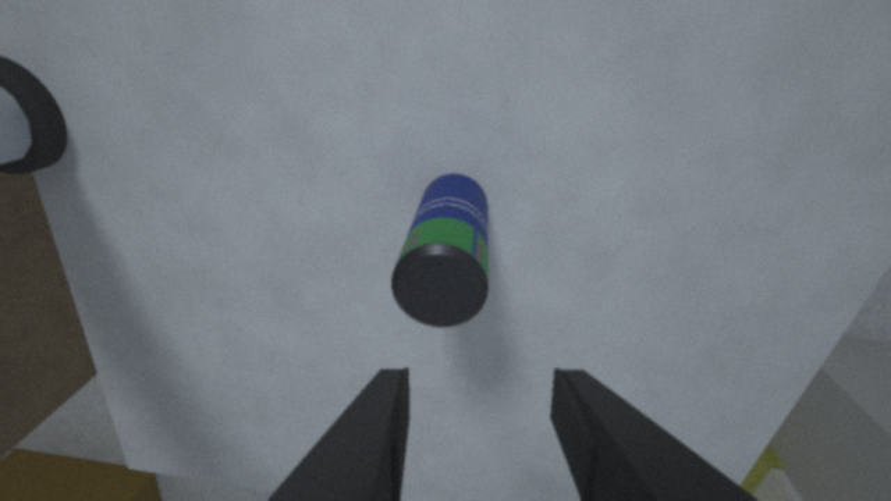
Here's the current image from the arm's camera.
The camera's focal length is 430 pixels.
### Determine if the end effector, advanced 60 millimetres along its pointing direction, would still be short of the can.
yes

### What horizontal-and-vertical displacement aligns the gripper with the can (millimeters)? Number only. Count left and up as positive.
9, 4

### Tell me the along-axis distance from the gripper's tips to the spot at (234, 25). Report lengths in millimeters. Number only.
239

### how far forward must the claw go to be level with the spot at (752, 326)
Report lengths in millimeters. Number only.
248

